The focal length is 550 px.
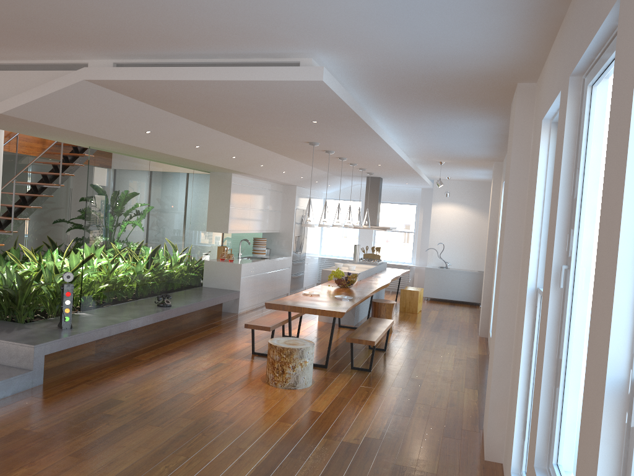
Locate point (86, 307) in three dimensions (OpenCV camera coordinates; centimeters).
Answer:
(-268, 81, 639)

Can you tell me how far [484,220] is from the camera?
481 inches

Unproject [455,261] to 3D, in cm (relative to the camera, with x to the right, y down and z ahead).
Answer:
(312, 54, 1239)

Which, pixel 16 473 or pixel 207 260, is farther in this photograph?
pixel 207 260

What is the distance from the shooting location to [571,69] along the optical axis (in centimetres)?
228

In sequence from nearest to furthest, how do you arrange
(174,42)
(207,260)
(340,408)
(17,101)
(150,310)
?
(174,42) → (17,101) → (340,408) → (150,310) → (207,260)

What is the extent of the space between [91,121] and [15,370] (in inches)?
88.7

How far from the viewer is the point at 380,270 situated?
10653mm

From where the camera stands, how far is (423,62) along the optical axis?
356 centimetres

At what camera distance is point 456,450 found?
411cm

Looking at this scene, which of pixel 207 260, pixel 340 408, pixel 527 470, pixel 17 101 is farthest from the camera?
pixel 207 260

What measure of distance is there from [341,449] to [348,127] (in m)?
2.84

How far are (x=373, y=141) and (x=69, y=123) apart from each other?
3028 mm

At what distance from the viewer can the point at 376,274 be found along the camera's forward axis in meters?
9.99

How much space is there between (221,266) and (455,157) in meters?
4.07

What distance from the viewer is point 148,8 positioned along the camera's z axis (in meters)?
2.95

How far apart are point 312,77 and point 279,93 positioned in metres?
0.52

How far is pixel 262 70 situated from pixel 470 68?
53.7 inches

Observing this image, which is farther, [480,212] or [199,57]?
[480,212]

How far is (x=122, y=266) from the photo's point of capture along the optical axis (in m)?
6.99

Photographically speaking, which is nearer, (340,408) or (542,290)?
(542,290)

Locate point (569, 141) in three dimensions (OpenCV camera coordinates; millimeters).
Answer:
(1069, -407, 2321)

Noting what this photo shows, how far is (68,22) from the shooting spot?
10.7ft
